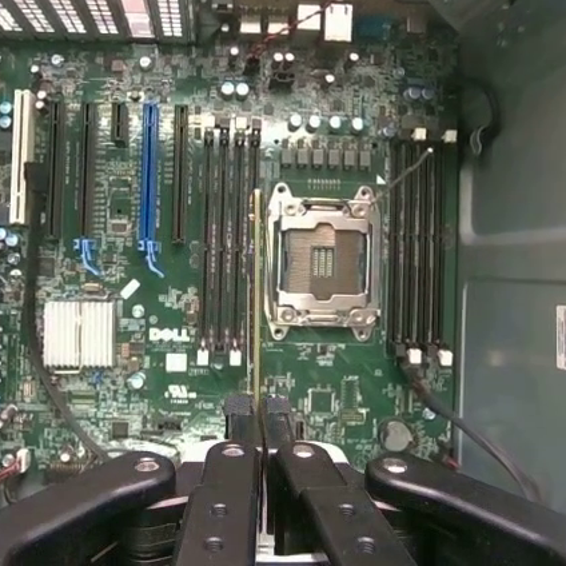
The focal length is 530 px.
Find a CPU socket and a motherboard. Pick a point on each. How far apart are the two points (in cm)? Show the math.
CPU socket: pixel (322, 275), depth ≈ 34.8 cm
Motherboard: pixel (276, 275), depth ≈ 34.7 cm
Difference in the image plane ≈ 3.0 cm
Depth difference = 34.8 − 34.7 = 0.1 cm
Total distance = √(difference in the image plane² + depth difference²) = √(3.0² + 0.1²) = 3.0 cm
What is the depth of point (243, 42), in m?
0.351
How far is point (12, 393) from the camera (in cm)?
34.4
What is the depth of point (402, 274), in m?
0.351
